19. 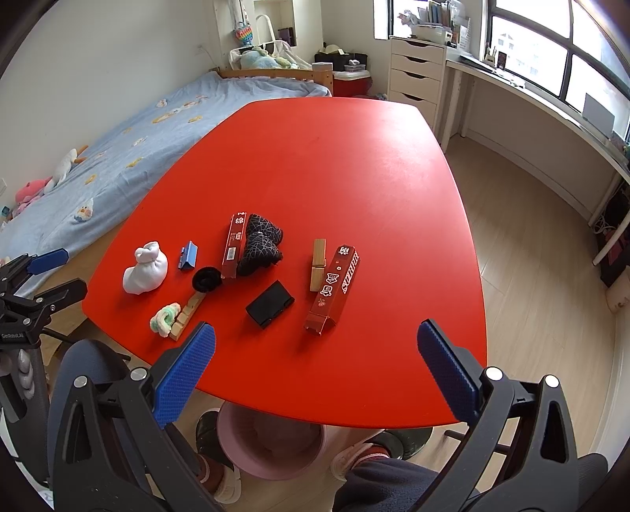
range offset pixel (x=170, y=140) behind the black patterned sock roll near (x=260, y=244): 45.2 cm.
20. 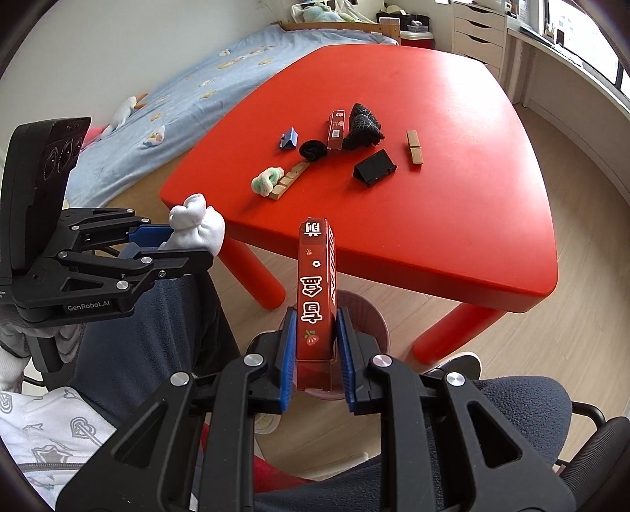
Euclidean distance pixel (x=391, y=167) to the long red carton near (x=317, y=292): 16.8 cm.
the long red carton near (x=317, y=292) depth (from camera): 12.2 cm.
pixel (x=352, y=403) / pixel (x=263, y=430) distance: 57.1 cm.
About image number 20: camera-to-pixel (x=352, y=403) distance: 6.6 cm.
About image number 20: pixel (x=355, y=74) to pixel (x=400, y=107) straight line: 18.2 cm.
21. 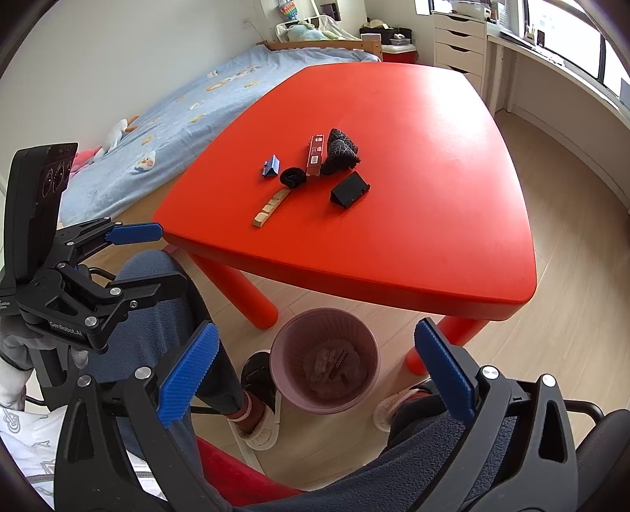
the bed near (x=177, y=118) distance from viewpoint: 84.1 cm.
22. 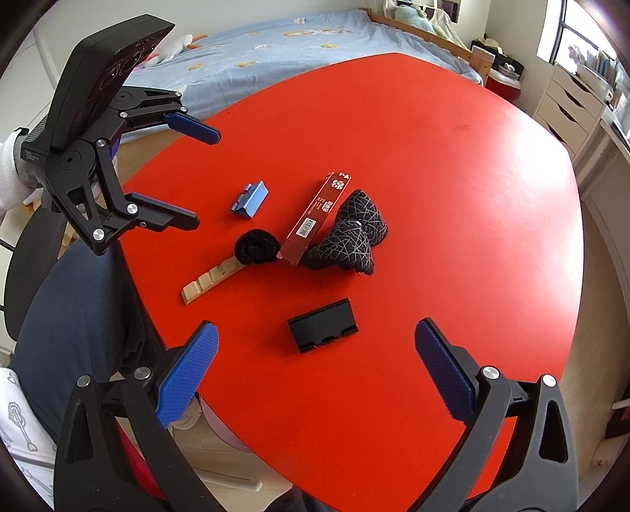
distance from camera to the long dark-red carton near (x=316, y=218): 17.9 cm.
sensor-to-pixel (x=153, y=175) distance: 24.1 cm.
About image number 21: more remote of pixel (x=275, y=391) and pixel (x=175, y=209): Pixel (x=275, y=391).
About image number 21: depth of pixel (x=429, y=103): 35.9 cm.
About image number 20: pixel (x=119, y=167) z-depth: 54.1 cm.
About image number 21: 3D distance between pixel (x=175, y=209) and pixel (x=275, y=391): 49.2 cm.
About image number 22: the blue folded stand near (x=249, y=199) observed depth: 19.2 cm.
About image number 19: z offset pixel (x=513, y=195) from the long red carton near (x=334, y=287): 83.2 cm.
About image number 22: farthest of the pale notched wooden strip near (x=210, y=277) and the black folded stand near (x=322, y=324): The pale notched wooden strip.
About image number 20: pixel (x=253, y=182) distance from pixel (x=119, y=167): 66.2 cm.
